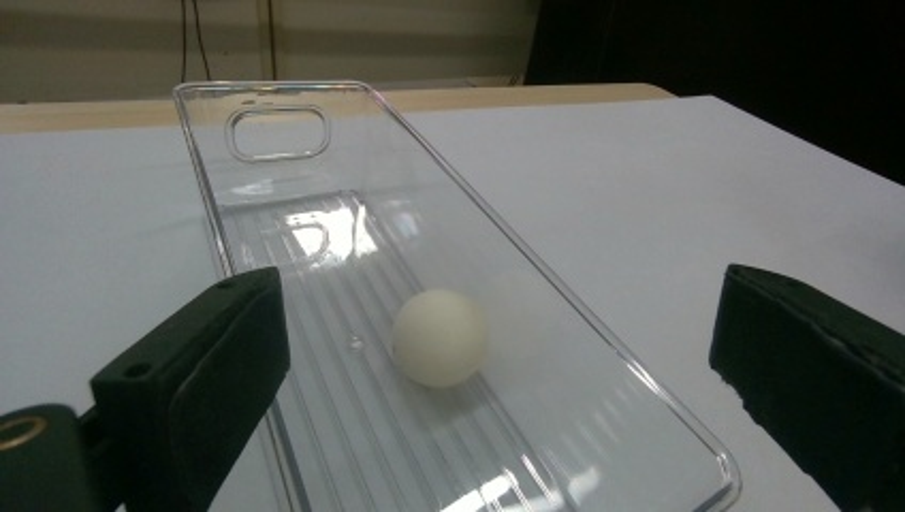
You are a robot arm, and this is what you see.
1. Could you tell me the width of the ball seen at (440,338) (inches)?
1.6
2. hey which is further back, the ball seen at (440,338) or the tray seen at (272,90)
tray
